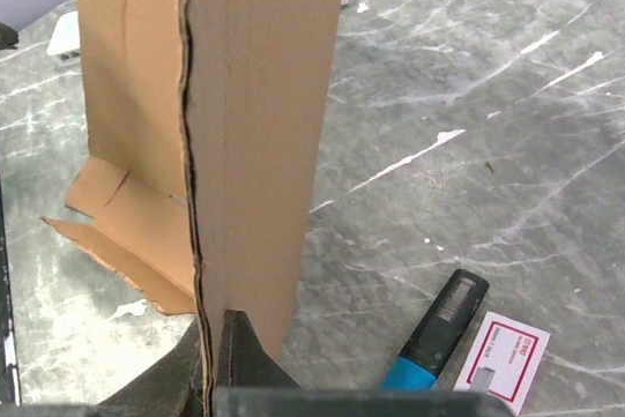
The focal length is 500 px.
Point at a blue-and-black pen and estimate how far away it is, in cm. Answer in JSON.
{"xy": [424, 355], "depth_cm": 31.7}
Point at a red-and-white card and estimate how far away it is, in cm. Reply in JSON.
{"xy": [499, 369], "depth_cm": 29.8}
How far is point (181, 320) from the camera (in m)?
0.411
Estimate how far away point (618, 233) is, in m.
0.319
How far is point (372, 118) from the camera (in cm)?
42.5
